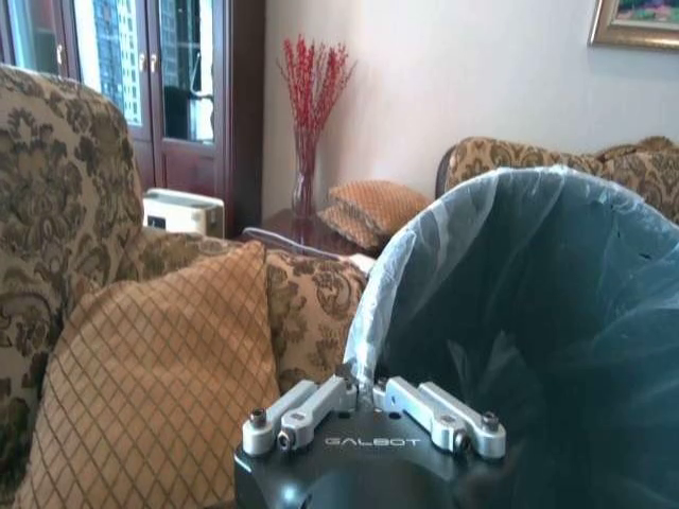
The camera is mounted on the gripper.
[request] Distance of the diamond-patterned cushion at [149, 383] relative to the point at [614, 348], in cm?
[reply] 65.6 centimetres.
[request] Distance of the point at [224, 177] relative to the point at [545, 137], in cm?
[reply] 176.1 centimetres.
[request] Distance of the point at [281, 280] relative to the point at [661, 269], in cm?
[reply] 70.0 centimetres.
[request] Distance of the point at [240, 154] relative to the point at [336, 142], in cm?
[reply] 57.1 centimetres.
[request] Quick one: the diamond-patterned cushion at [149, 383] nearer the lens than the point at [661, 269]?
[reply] Nope.
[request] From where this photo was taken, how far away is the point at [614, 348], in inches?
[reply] 9.1 inches.
